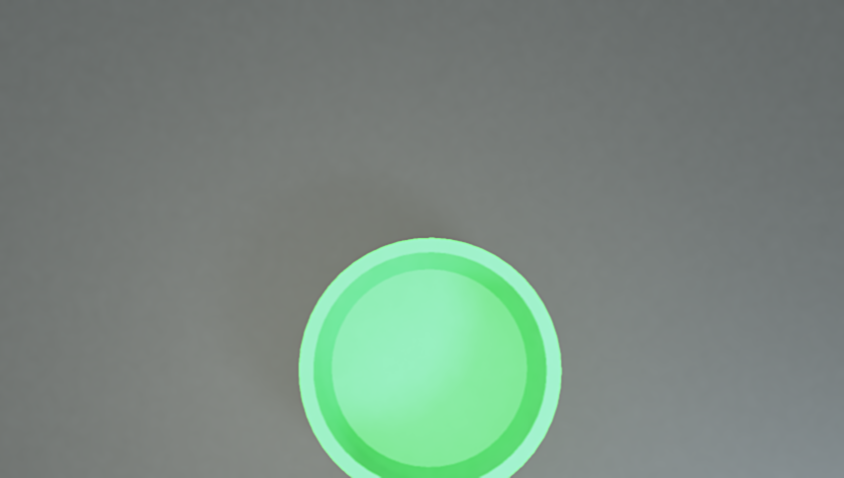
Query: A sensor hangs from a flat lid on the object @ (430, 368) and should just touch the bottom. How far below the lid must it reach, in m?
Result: 0.027 meters
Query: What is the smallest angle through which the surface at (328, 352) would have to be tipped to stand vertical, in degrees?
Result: 10°
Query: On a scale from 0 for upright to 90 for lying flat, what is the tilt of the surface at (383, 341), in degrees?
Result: 90°
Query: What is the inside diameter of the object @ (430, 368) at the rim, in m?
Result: 0.073 meters
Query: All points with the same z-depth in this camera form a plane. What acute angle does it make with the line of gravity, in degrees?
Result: 82°
